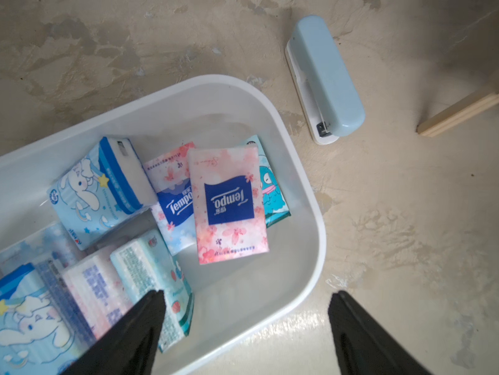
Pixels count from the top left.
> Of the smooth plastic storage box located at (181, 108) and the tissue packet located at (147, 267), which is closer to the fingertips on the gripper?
tissue packet
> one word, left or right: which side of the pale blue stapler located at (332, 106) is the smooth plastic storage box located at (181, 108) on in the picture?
left
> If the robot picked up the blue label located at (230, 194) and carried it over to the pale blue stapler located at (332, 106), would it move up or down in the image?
up
